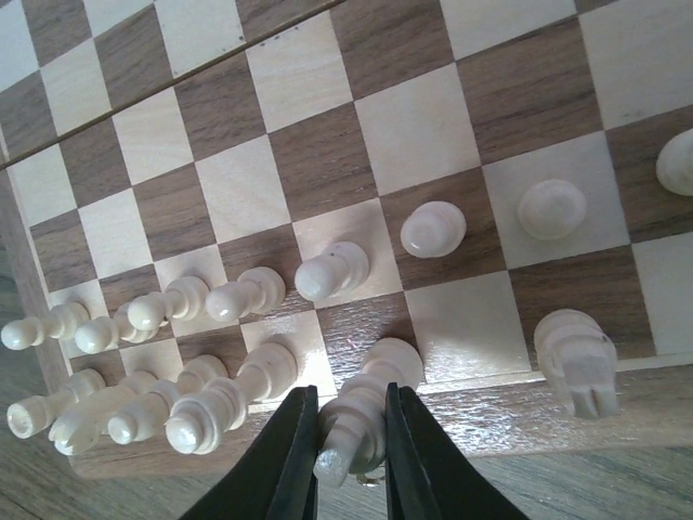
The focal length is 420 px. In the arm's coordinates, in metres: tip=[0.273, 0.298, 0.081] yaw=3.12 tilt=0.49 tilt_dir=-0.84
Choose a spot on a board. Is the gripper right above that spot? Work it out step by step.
Board: pixel (379, 108)
Where the gripper would land: (351, 412)
Gap right in the image: about -0.005 m, ignoring height (the point only appears right of the landing spot because of the viewpoint)
Gap up in the image: about 0.077 m
Image right, in the arm's axes = (cos(yaw), sin(yaw)) = (cos(3.12), sin(3.12)) = (-1.000, 0.022)
Image up, in the arm's axes = (-sin(yaw), cos(yaw)) = (-0.022, -1.000)
Move = gap right * image right + gap up * image up = -0.005 * (-1.000, 0.022) + 0.077 * (-0.022, -1.000) = (0.003, -0.077) m
Target = tip + move = (0.273, 0.298) + (0.003, -0.077) = (0.276, 0.221) m
Distance to move = sqrt(0.003^2 + (-0.077)^2) = 0.077 m
Lined up (within 0.02 m)? 0.077 >= 0.02, so no
